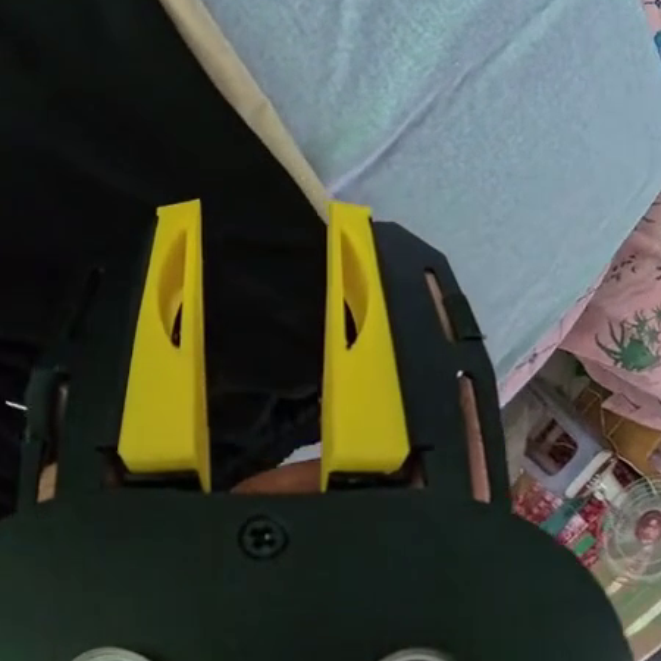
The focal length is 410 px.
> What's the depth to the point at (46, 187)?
Roughly 16.5 cm.
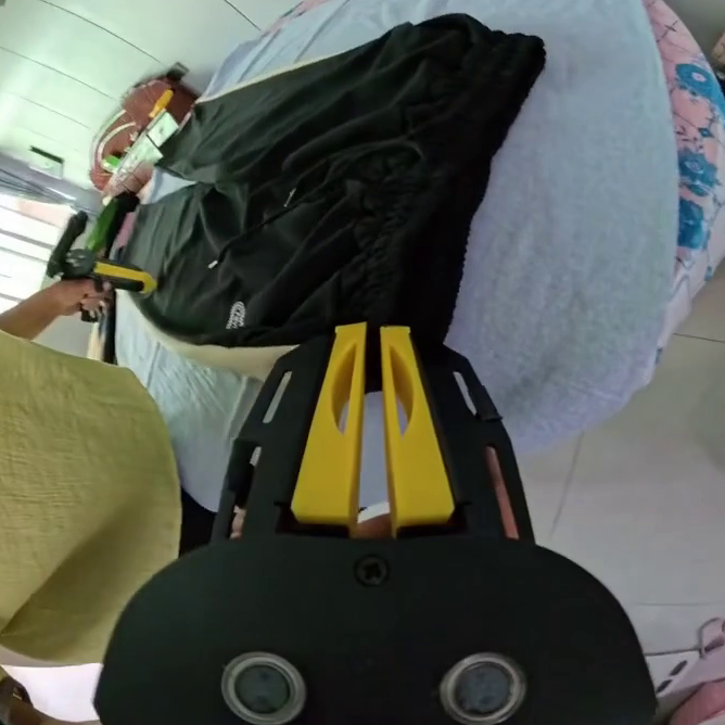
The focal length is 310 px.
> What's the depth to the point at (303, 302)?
Roughly 24.0 cm.
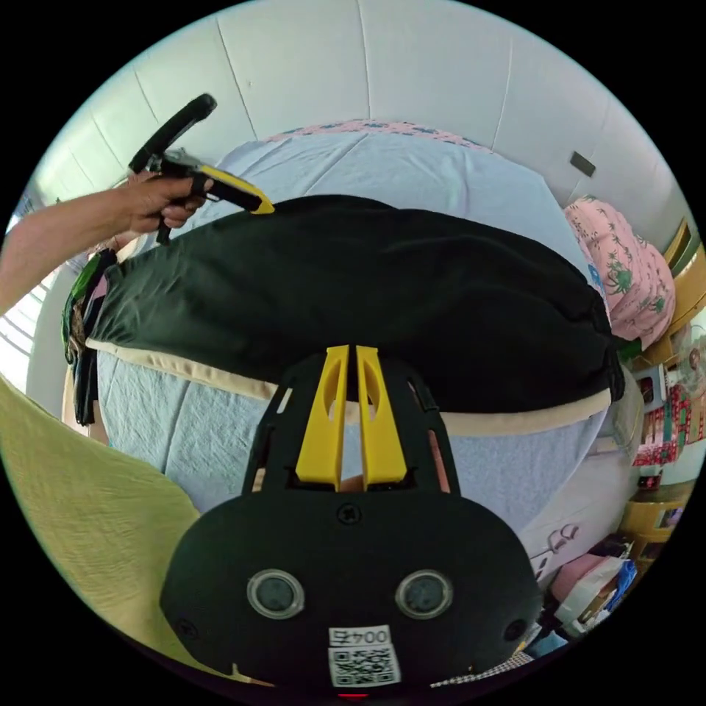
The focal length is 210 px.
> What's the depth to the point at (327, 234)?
Roughly 21.1 cm.
